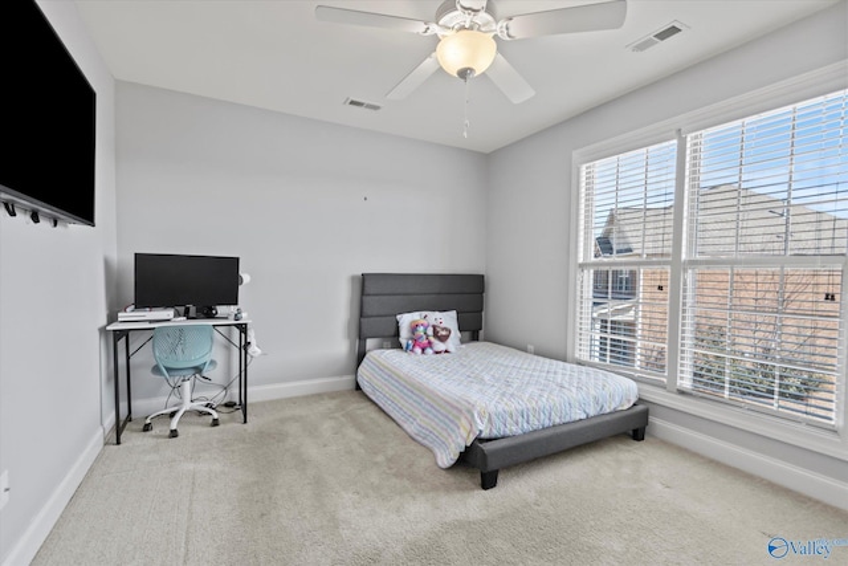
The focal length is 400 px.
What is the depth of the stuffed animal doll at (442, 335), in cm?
401.6
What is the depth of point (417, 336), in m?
3.927
